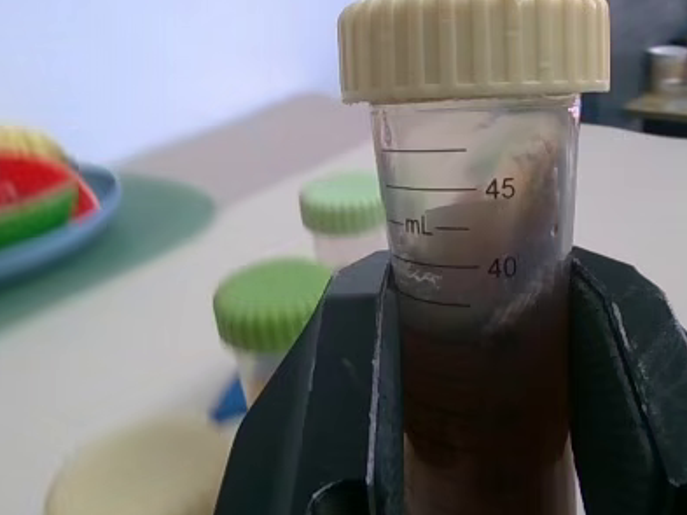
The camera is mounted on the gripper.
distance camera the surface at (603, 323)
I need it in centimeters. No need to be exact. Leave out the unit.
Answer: 7
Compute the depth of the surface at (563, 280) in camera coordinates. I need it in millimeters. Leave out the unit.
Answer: 81
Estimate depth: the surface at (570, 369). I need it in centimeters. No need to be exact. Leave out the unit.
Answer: 8
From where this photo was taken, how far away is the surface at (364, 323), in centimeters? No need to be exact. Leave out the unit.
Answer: 8
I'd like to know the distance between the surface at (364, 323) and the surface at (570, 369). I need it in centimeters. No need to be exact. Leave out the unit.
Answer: 3
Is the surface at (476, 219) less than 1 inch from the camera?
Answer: no
